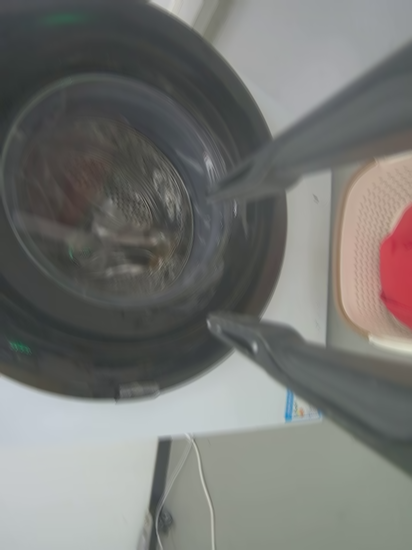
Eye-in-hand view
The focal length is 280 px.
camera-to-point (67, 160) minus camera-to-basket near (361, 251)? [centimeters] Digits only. -16.7
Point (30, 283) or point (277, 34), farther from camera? point (277, 34)
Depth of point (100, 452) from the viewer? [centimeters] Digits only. 93.8
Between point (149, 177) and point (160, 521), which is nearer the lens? point (149, 177)
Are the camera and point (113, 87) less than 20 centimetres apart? nope
